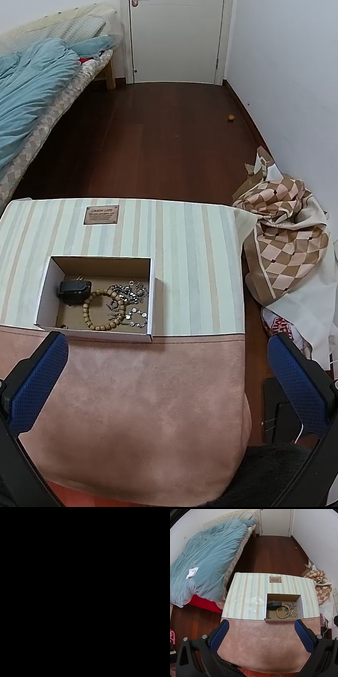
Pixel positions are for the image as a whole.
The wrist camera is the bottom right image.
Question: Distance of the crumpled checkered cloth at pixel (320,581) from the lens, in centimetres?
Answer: 63.1 cm.

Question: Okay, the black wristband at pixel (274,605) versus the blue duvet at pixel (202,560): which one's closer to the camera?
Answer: The black wristband.

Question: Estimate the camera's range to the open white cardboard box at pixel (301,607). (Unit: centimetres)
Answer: 32.6 cm.

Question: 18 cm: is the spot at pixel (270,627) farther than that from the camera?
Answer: Yes.

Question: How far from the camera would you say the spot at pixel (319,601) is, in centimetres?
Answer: 60.8 cm.

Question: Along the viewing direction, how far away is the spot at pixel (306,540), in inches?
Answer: 40.0 in.

